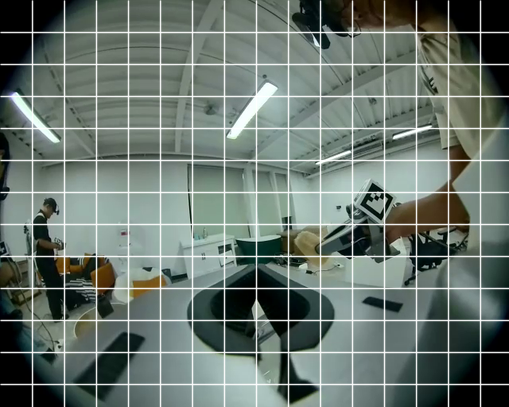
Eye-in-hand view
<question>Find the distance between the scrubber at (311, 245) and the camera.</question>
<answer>0.26 m</answer>
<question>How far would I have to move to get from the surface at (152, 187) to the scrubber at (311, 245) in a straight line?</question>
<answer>2.91 m</answer>
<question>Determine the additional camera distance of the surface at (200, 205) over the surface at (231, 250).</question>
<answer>0.35 m</answer>
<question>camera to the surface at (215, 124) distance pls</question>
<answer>1.91 m</answer>
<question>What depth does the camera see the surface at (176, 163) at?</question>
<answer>2.38 m</answer>
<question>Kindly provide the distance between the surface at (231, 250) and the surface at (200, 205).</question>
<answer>1.26 m</answer>
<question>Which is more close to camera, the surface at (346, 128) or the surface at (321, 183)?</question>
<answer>The surface at (346, 128)</answer>
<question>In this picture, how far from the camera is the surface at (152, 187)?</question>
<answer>2.05 m</answer>
